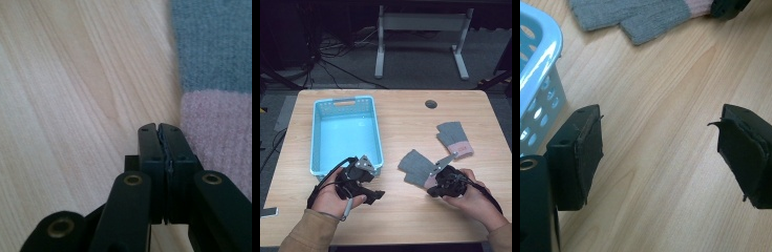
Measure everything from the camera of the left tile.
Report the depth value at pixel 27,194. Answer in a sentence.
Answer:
The scene depth at pixel 27,194 is 125 millimeters.
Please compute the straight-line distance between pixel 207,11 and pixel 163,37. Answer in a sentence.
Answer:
distance from pixel 207,11 to pixel 163,37 is roughly 26 millimeters
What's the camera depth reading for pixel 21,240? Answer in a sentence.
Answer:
From the lens, pixel 21,240 is about 122 millimeters away.
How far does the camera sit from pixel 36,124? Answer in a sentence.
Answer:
The z-distance from the camera to pixel 36,124 is 130 millimeters.
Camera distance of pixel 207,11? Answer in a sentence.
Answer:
In camera coordinates, pixel 207,11 has a depth of 118 millimeters.
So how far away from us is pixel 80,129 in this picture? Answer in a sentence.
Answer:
The scene depth at pixel 80,129 is 125 millimeters.
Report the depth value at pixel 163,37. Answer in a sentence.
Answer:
In camera coordinates, pixel 163,37 has a depth of 124 millimeters.
